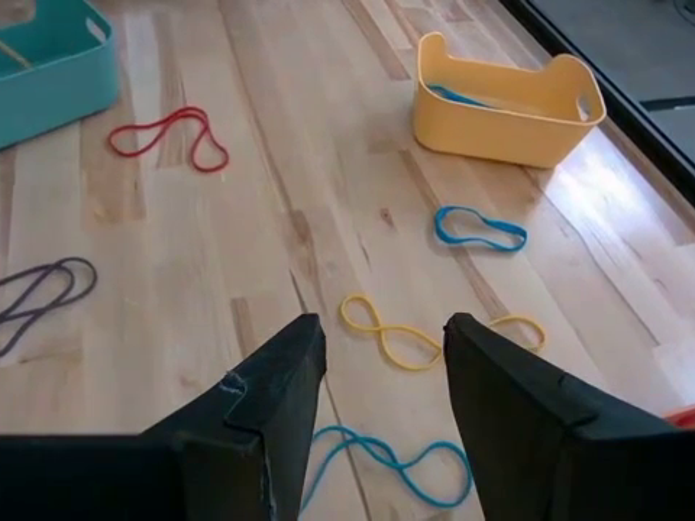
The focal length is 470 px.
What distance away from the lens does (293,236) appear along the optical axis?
341mm

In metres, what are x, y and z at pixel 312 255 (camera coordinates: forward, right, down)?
(0.333, -0.025, -0.004)

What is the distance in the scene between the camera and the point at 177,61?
44.3 cm

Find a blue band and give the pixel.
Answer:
(387,459)

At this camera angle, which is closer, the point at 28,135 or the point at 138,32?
the point at 28,135

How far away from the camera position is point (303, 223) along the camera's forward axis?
0.349m

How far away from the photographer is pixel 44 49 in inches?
15.93

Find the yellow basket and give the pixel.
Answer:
(508, 100)

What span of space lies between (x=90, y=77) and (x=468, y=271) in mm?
322

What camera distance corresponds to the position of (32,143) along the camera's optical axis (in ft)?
1.185

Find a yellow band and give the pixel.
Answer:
(391, 336)

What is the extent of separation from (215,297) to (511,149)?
0.878ft

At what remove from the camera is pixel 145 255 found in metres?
0.317

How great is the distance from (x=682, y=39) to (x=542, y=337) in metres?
3.051

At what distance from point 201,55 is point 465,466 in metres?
0.422

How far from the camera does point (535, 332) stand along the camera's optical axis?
12.55 inches

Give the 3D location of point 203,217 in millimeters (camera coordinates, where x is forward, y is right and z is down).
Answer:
(340, -104, -31)

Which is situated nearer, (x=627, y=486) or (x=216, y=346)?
(x=627, y=486)

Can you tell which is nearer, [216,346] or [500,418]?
[500,418]

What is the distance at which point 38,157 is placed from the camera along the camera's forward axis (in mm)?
354
